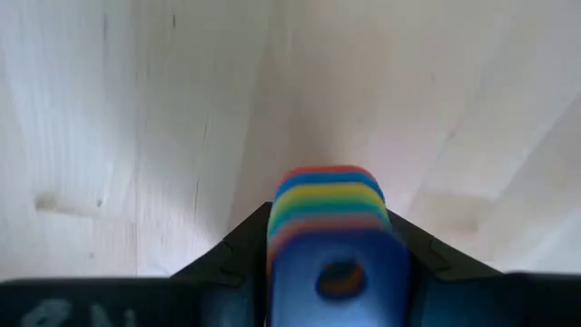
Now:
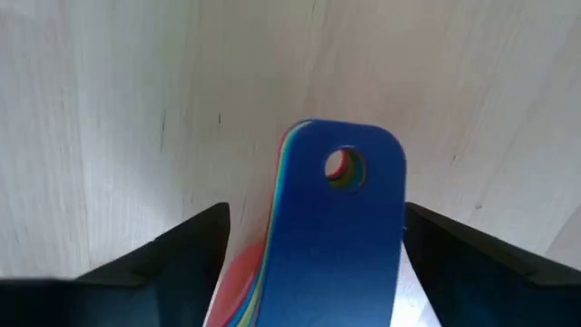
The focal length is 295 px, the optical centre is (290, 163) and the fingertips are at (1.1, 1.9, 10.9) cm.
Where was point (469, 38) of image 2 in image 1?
out of view
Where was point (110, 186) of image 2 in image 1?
[46, 103]
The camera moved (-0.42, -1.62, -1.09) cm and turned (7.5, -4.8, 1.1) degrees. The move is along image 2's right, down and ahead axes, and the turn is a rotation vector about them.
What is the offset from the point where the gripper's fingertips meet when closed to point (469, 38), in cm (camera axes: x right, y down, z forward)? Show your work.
Same point in image 1: out of view, so can't triangulate
Depth ≈ 10.9 cm
Right of the camera = (x − centre x) × depth ÷ focal length = (469 − 290) × 10.9 ÷ 295 = 6.6 cm
Down from the camera = (y − centre y) × depth ÷ focal length = (38 − 163) × 10.9 ÷ 295 = -4.6 cm
From the fingertips = (right, down, depth) − fingertips = (6.6, -4.6, 10.9) − (1.1, 1.9, 10.9) = (5.5, -6.5, 0.0) cm
Would the fingertips close on that exact spot? no
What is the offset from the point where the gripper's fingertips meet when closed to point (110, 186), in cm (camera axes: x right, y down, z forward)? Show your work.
Same point in image 1: (46, 103)
Lens distortion: small
Corrected for the turn = (46, 103) rotated by (-7.5, 4.8, -1.1) degrees = (88, 149)
Disparity in y = 149 − 186 = -37 px
Pixels from centre = 149 − 163 = -14 px
Depth = (focal length × move down − pixels from centre × move ahead) ÷ disparity = (295 × (-1.62) − (-14) × (-1.09)) ÷ (-37) = (-477.9 − 15.26) ÷ (-37) = -493.16 ÷ (-37) = 13.3 cm
Right of the camera = (x − centre x) × depth ÷ focal length = (110 − 290) × 13.3 ÷ 295 = -8.1 cm
Down from the camera = (y − centre y) × depth ÷ focal length = (186 − 163) × 13.3 ÷ 295 = 1.0 cm
From the fingertips = (right, down, depth) − fingertips = (-8.1, 1.0, 13.3) − (1.1, 1.9, 10.9) = (-9.2, -0.9, 2.4) cm
Would the fingertips close on that exact spot? no
